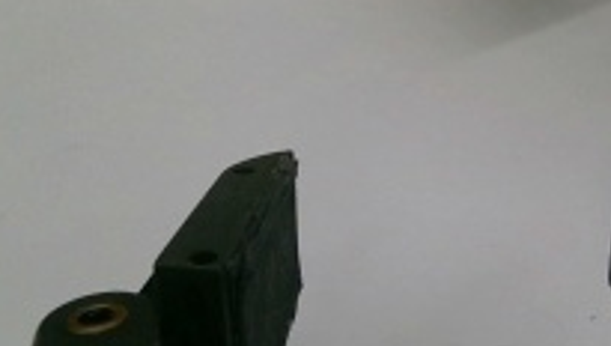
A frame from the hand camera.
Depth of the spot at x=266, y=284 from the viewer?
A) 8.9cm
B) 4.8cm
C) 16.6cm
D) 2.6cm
A
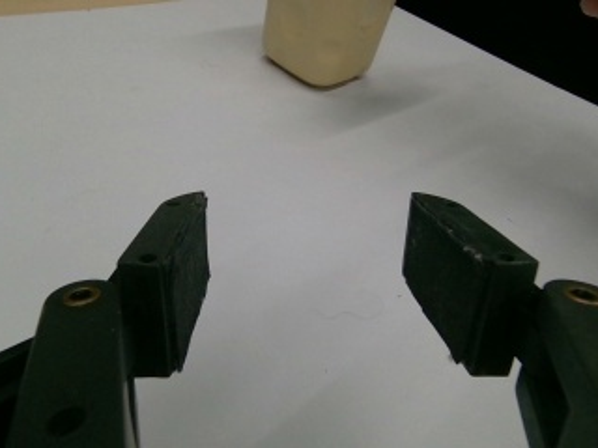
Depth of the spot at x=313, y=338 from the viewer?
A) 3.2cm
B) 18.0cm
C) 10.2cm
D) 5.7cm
B
